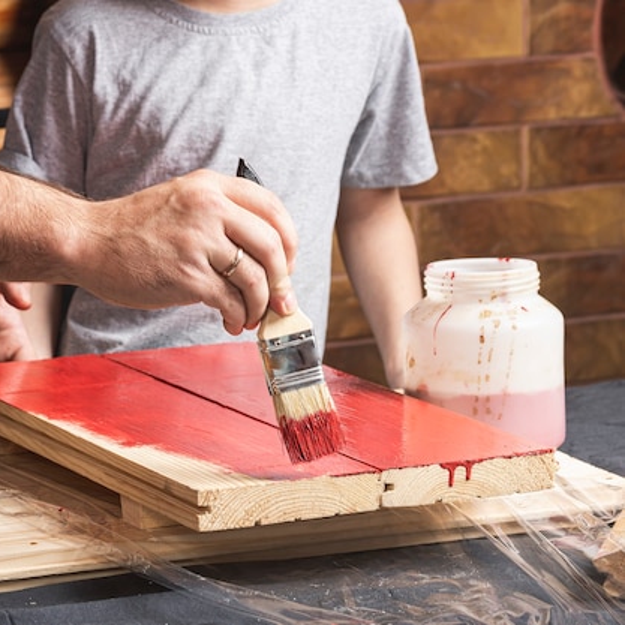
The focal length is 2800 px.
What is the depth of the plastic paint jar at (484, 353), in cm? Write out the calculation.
Edges: (513, 257), (513, 434)
True size ≈ 12.2 cm
Apparent size = 434 - 257 = 177 px
Distance from the camera = focal length * true size / apparent size = 2800 * 12.2 / 177 = 193.0 cm
